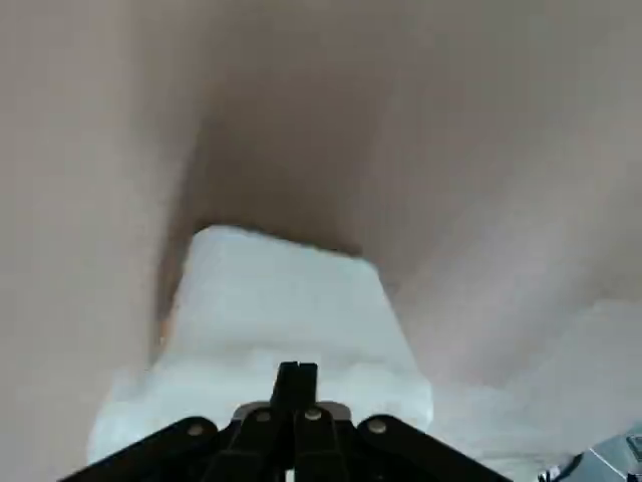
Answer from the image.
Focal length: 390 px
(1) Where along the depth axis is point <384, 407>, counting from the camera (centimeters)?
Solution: ~19.4 centimeters
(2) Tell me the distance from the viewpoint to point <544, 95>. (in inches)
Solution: ~8.6 inches
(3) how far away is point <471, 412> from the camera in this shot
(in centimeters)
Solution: ~48.2 centimeters
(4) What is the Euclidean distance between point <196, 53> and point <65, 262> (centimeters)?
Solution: ~16.6 centimeters
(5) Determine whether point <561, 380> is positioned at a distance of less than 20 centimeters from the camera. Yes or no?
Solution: No
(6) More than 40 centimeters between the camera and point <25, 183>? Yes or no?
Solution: No
